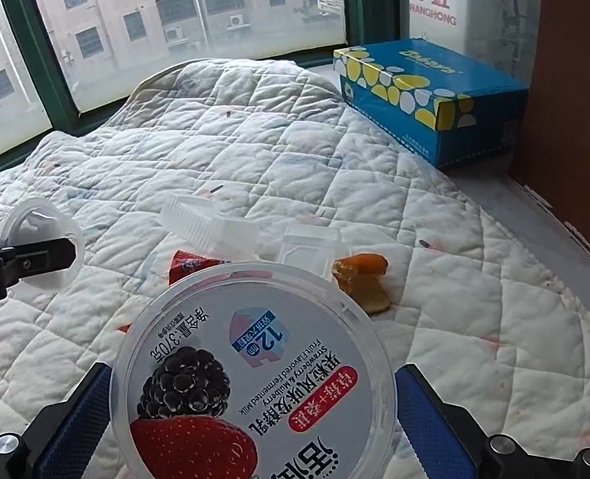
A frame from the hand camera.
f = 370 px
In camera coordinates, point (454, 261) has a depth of 27.8 cm.
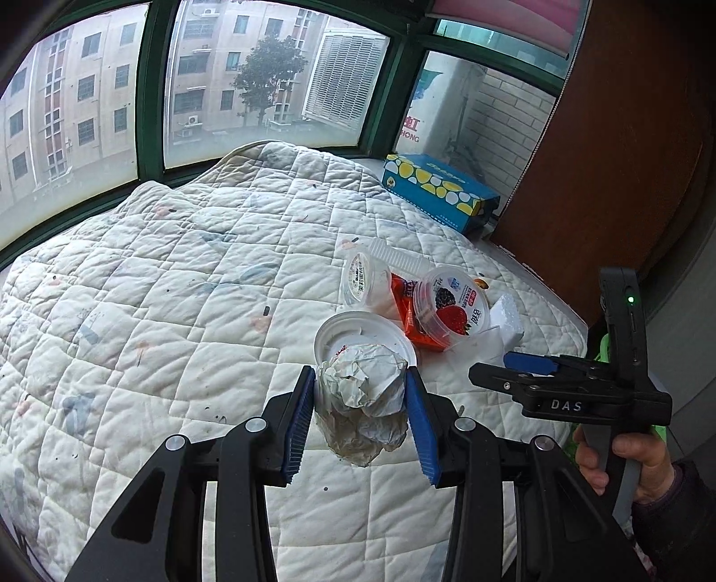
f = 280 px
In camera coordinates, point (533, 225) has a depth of 45.2 cm.
